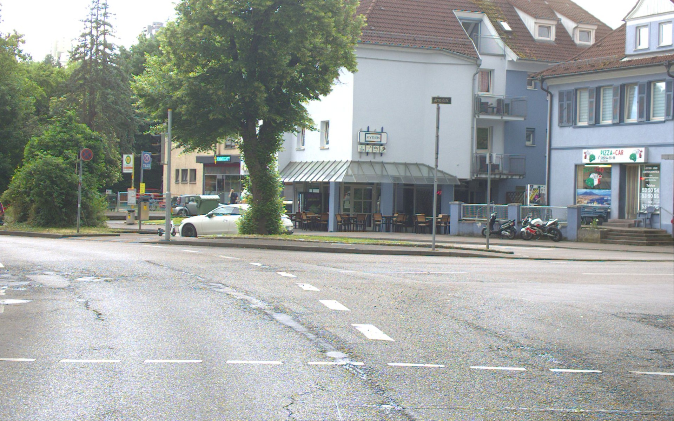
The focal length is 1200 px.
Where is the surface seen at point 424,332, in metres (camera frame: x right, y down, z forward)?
(1.00, 1.39, 13.34)

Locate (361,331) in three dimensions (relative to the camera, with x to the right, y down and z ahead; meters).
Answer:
(0.29, 1.36, 13.13)

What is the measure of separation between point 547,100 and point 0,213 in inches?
1127

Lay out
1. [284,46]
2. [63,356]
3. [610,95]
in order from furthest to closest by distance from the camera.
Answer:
[610,95] → [284,46] → [63,356]

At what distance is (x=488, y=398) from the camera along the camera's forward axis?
9005mm

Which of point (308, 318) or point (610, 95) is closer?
point (308, 318)

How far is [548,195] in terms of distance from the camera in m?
53.5

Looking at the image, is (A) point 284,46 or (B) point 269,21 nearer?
(B) point 269,21

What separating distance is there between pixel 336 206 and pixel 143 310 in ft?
160

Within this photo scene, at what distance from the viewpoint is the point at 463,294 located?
61.7 feet

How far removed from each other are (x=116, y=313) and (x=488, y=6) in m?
50.4

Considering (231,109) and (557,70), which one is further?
(557,70)

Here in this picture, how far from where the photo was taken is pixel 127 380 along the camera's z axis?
31.0 ft

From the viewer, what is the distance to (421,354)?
1133cm

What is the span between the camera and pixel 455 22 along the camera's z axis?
197ft

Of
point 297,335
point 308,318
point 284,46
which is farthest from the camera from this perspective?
point 284,46

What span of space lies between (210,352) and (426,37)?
1893 inches

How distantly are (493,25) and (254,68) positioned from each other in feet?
94.3

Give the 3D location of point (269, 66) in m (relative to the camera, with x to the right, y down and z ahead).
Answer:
(-2.02, -4.29, 37.17)

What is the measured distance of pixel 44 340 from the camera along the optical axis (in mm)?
11899

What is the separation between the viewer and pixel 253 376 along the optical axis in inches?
384

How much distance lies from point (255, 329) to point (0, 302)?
434cm

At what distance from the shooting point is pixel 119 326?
13.1 m
